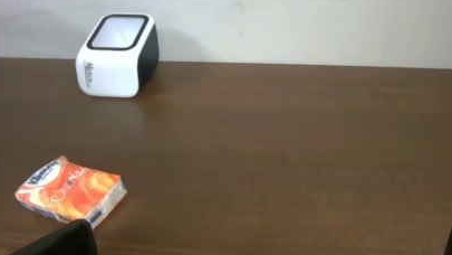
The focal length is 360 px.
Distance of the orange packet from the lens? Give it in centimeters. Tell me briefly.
The orange packet sits about 31cm away.
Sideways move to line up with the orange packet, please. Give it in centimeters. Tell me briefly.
From here, 17cm left.
